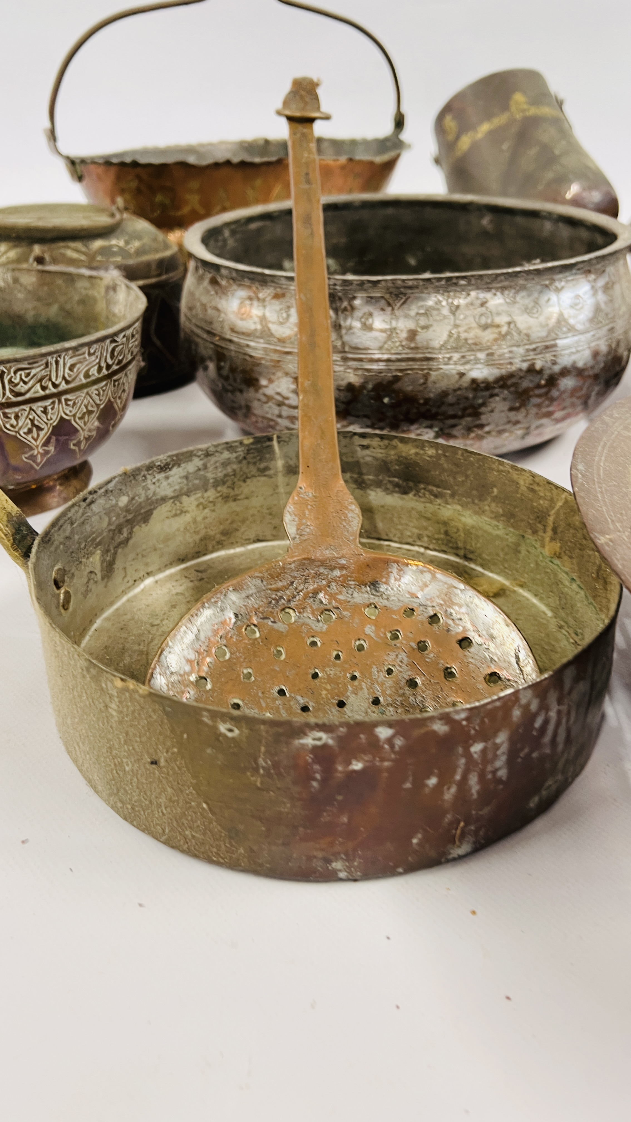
The copper strainer ladle or the brass pan rim at (x=265, y=718), farther from camera? Reply in plain English.
=> The copper strainer ladle, by depth.
Please give distance of the long copper handle at (x=316, y=394) from the brass pan rim at (x=265, y=718). Reply in plain English.
=> Around 0.257 meters.
Need the farther of the copper vessel at (x=518, y=144) and the long copper handle at (x=316, y=394) from the camera. Reply in plain English.
=> I'd go with the copper vessel.
How far would I have to move to get from the copper strainer ladle at (x=327, y=576) to the spot at pixel (x=509, y=226) in a straight line? Reply in plain English.
=> Roughly 0.422 meters in a straight line.
How far apart are the spot at pixel (x=426, y=501) and the copper vessel at (x=518, y=144) in real space, point to point? Reply in plain English.
=> Somewhere around 0.527 meters.
